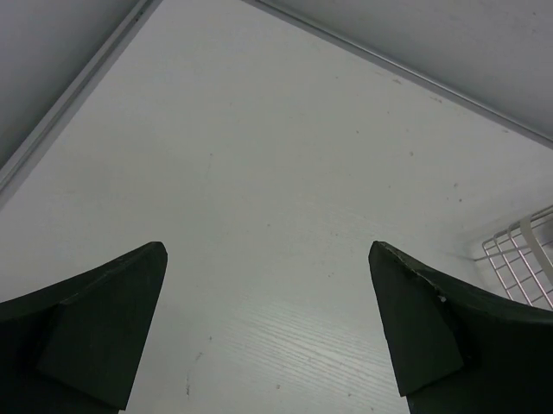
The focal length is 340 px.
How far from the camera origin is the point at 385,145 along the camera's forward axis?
20.14 inches

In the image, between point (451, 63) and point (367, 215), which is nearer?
point (367, 215)

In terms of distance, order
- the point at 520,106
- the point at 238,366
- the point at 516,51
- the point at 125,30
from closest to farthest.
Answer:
the point at 238,366 < the point at 125,30 < the point at 516,51 < the point at 520,106

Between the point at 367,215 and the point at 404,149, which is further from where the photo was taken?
the point at 404,149

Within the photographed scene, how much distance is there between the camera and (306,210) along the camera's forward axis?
0.441 meters

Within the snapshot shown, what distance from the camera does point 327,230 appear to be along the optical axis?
43.8cm

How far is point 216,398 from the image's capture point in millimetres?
340

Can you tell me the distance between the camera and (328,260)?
0.424 metres

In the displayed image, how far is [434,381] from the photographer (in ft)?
0.287

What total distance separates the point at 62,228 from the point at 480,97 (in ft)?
2.313

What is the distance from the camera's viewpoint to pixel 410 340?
10.3 cm

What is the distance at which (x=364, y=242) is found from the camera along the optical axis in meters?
0.445

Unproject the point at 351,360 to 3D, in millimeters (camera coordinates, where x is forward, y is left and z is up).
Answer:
(387, -83, -171)

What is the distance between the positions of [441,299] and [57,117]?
0.474 meters

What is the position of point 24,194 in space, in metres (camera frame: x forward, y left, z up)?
(0.365, 0.279, 0.019)

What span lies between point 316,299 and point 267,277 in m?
0.065

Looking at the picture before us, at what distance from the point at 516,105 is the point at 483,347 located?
746 mm

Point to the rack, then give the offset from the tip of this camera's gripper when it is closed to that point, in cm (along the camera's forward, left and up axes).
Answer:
[523,260], offset (35.0, -37.1, -5.6)
